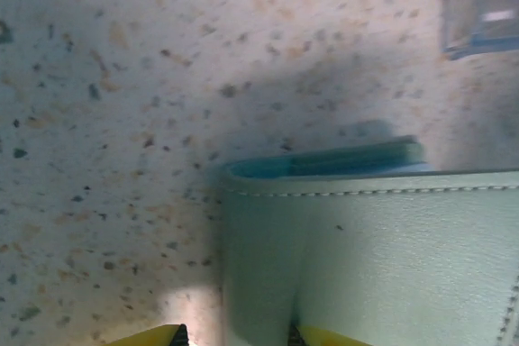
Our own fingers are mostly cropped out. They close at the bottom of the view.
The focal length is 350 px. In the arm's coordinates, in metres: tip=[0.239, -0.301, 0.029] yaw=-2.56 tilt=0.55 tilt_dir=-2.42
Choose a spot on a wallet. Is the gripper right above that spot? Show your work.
Wallet: pixel (364, 245)
Spot straight below the gripper: (226, 328)
Error right in the image ~ 0.026 m
Error up in the image ~ 0.028 m
Image right, in the arm's axes = (cos(yaw), sin(yaw)) = (cos(-2.56), sin(-2.56)) = (-0.836, -0.549)
Image up, in the arm's axes = (-sin(yaw), cos(yaw)) = (0.549, -0.836)
Move = error right * image right + error up * image up = 0.026 * (-0.836, -0.549) + 0.028 * (0.549, -0.836) = (-0.006, -0.038) m
Goal = tip + move = (0.239, -0.301) + (-0.006, -0.038) = (0.233, -0.339) m
Distance to move = sqrt((-0.006)**2 + (-0.038)**2) = 0.038 m
Lined up (within 0.02 m)? 0.038 >= 0.02, so no
